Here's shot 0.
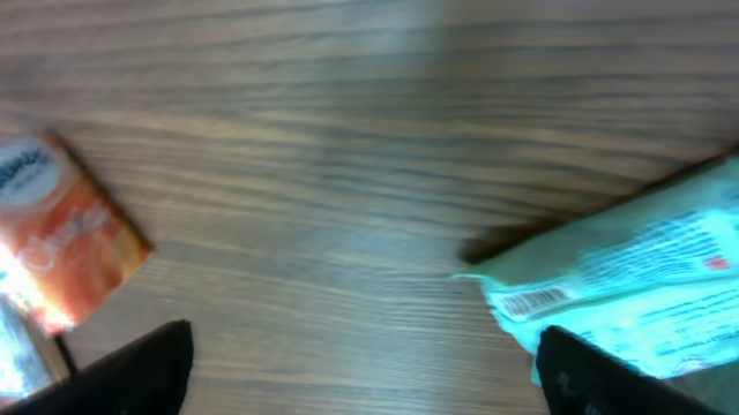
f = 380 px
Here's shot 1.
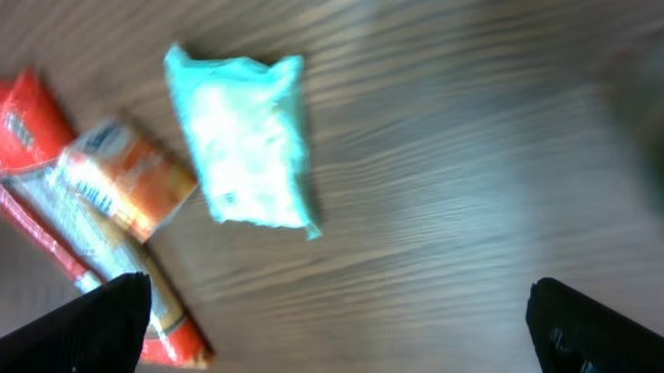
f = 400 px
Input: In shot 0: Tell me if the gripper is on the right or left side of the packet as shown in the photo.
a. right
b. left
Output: a
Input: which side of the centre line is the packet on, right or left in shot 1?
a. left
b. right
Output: a
